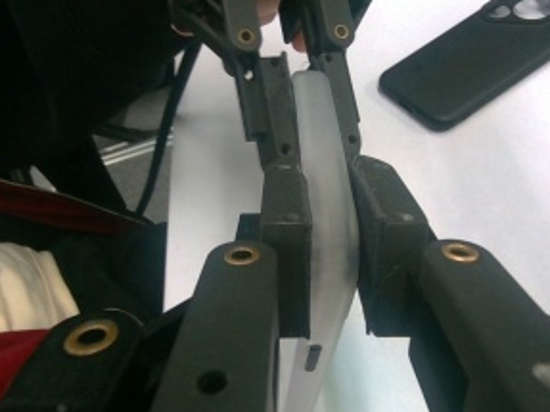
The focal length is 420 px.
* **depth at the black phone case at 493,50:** 12 inches
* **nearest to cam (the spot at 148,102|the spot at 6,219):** the spot at 6,219
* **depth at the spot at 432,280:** 3 inches
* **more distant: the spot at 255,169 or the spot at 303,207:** the spot at 255,169
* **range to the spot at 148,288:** 13 inches
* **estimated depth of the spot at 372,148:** 12 inches
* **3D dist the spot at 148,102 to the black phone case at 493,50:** 54 inches
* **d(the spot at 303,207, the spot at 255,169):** 10 inches
